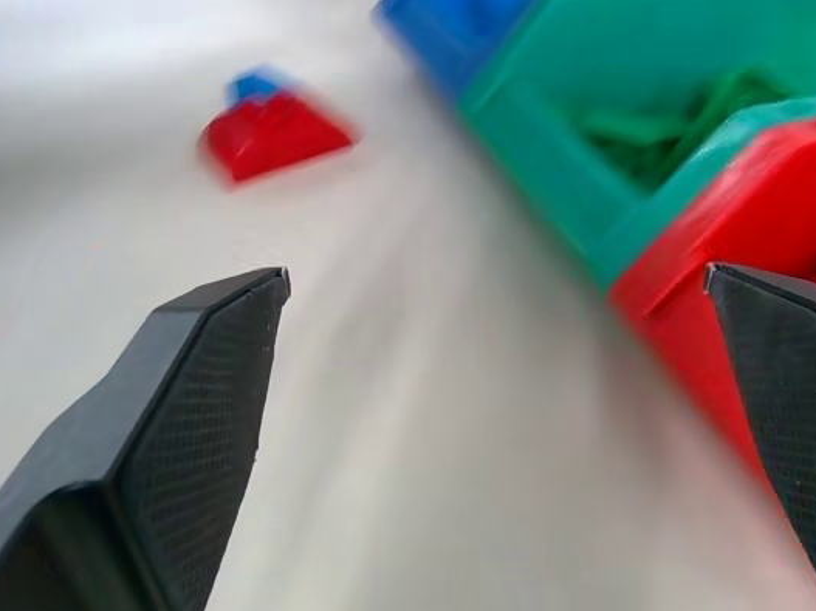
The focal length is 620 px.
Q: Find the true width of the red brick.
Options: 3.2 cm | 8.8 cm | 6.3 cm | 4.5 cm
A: 3.2 cm
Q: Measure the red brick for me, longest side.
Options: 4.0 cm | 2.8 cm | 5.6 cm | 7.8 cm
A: 5.6 cm
